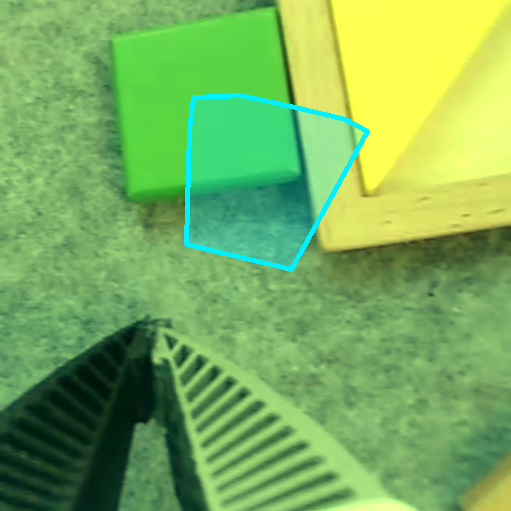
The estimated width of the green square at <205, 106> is 3.4cm.
